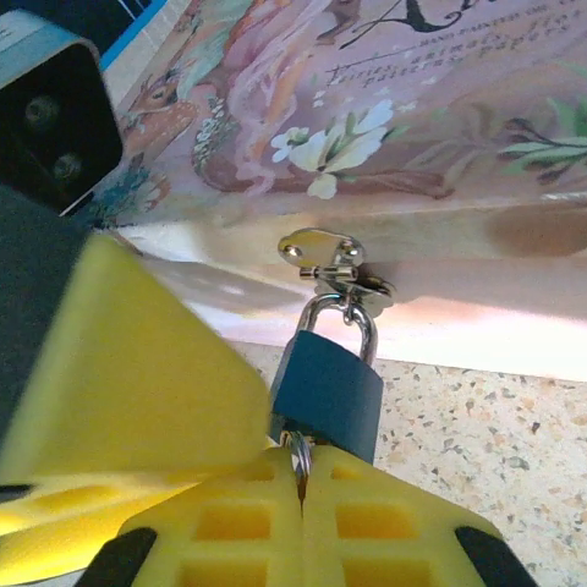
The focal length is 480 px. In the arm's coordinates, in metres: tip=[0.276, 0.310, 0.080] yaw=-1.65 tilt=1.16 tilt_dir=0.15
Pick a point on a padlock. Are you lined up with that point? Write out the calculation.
Padlock: at (325, 385)
Where the gripper would land if lowered vertically: (303, 476)
Offset right in the image ≈ 0.007 m
Offset up in the image ≈ 0.016 m
Image right, in the arm's axes = (cos(yaw), sin(yaw)) = (cos(-1.65), sin(-1.65)) = (-0.079, -0.997)
Image up, in the arm's axes = (-sin(yaw), cos(yaw)) = (0.997, -0.079)
Move = offset right × image right + offset up × image up = 0.007 × (-0.079, -0.997) + 0.016 × (0.997, -0.079) = (0.015, -0.008) m
Target = tip + move = (0.276, 0.310) + (0.015, -0.008) = (0.291, 0.302) m
Length of the move = √(0.015² + (-0.008)²) = 0.017 m
Lined up (within 0.02 m)? 0.017 < 0.02, so yes
